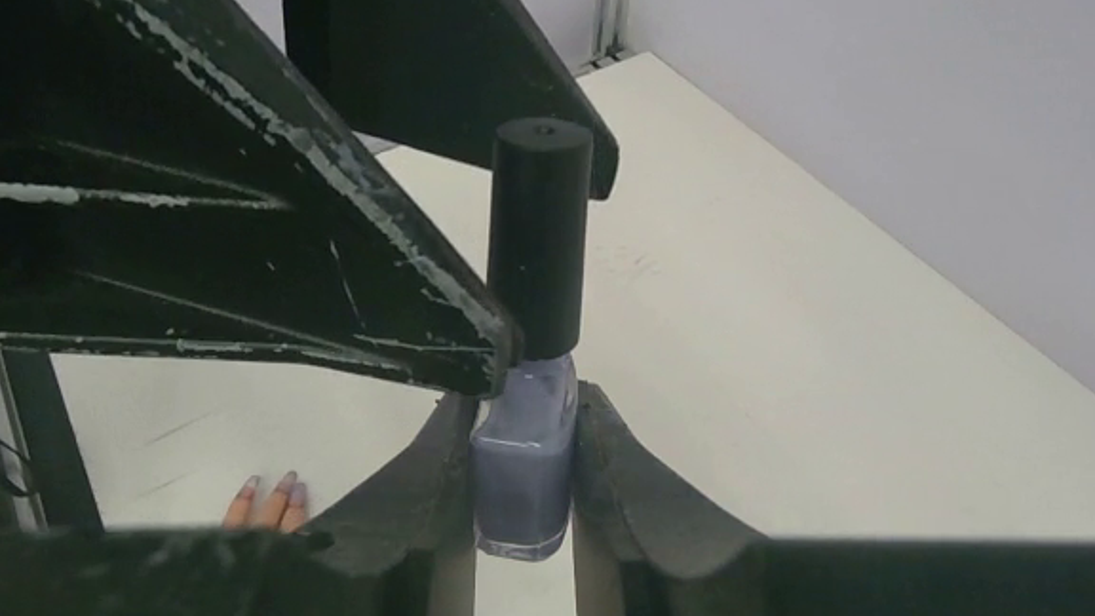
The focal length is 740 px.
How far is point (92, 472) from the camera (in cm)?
54.2
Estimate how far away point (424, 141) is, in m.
0.164
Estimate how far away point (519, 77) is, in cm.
15.0
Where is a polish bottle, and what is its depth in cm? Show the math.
Pixel: (527, 493)
Edges: (515, 557), (545, 119)
Size in pixels = sqrt((545 - 515)**2 + (557 - 119)**2) = 439 px
Actual size ~ 7.0 cm
Distance from the camera = focal length * actual size / size in pixels = 740 * 7.0 / 439 = 11.8 cm
